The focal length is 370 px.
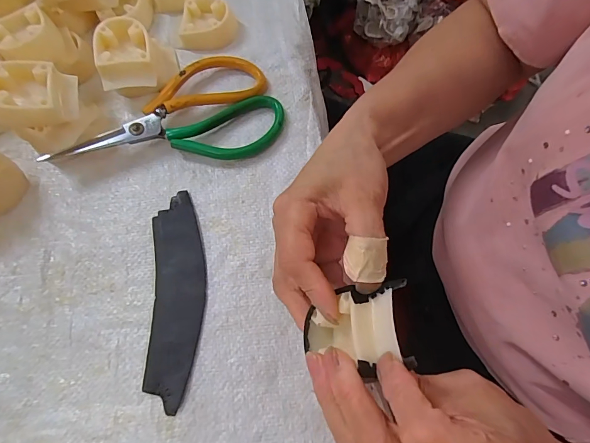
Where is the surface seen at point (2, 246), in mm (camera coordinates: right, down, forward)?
(-235, 20, 302)

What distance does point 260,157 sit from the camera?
12.56 inches

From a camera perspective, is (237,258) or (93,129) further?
(93,129)

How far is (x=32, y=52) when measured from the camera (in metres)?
0.305

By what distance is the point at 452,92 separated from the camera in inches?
10.75

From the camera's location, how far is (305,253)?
19.9 centimetres

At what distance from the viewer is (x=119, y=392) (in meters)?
0.263

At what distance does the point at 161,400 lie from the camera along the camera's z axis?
26.1 centimetres

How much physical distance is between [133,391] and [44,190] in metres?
0.186

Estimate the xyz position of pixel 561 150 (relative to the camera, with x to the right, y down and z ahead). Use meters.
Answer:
(0.150, -0.040, 0.202)

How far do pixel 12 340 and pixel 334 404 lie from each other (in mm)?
249

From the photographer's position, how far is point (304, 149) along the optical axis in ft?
1.054

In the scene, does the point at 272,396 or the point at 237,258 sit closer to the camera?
the point at 272,396

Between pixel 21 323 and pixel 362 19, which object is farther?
pixel 362 19

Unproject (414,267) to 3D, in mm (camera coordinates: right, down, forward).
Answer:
(125, 47, 384)

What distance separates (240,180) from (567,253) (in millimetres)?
234

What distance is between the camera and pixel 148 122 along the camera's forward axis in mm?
310

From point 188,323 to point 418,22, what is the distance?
113.2 cm

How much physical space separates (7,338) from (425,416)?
0.296 m

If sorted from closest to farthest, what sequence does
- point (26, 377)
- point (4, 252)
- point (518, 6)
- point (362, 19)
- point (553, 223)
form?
1. point (553, 223)
2. point (518, 6)
3. point (26, 377)
4. point (4, 252)
5. point (362, 19)

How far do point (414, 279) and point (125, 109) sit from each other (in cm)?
32.3

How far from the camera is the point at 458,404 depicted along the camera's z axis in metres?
0.178

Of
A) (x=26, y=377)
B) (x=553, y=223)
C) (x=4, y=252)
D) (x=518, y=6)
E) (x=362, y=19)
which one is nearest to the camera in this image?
(x=553, y=223)
